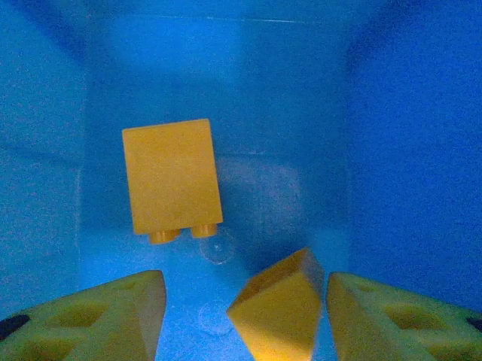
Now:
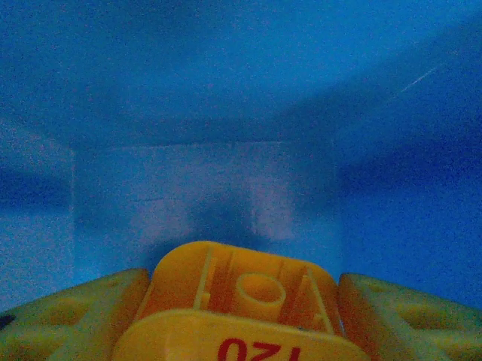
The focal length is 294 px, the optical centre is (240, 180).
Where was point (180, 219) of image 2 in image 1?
[206, 69]
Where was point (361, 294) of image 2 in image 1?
on the gripper
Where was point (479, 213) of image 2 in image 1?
out of view
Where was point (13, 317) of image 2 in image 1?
on the gripper
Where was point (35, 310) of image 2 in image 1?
on the gripper
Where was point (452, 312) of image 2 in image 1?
on the gripper
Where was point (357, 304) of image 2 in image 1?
on the gripper
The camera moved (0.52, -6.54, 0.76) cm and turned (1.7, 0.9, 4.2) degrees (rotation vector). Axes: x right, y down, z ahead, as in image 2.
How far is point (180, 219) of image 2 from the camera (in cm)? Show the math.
In image 1: (206, 69)
Lens distortion: small
With the camera's turn undone = (206, 69) rotated by (-1.7, -0.9, -4.2) degrees = (194, 82)
Disparity in y = 82 - 219 = -137 px
Pixels from centre = 82 - 180 = -98 px
Depth = (focal length × move down - pixels from centre × move ahead) / disparity = (294 × (-6.54) - (-98) × 0.76) / (-137) = (-1922.76 - (-74.48)) / (-137) = -1848.28 / (-137) = 13.5 cm
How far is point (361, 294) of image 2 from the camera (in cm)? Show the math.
In image 1: it moves with the camera, so can't triangulate
Depth ≈ 7.4 cm
